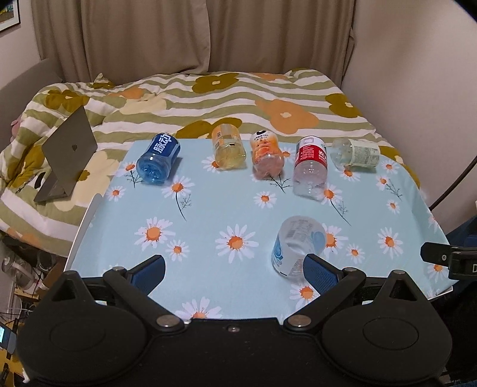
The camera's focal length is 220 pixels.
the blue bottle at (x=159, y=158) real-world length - 10 cm
